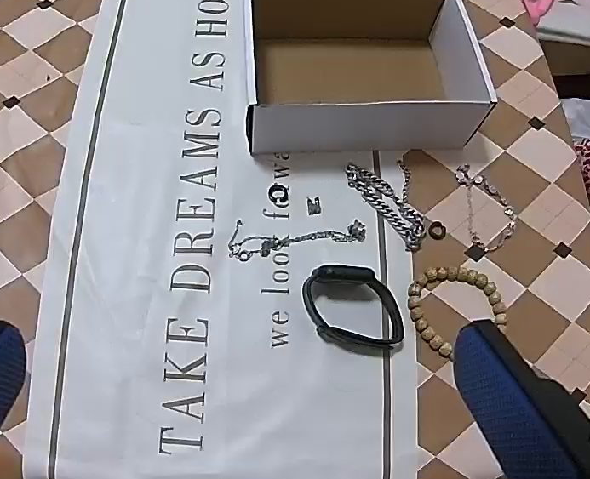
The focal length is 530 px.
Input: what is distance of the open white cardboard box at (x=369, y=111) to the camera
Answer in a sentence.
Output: Seen from the camera, the open white cardboard box at (x=369, y=111) lies at a depth of 353 millimetres.
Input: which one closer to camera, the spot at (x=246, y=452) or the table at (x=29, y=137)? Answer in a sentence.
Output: Comparing the spot at (x=246, y=452) and the table at (x=29, y=137), the smaller distance from the camera belongs to the spot at (x=246, y=452).
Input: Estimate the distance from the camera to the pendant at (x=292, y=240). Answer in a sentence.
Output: The pendant at (x=292, y=240) appears at a camera distance of 384 millimetres.
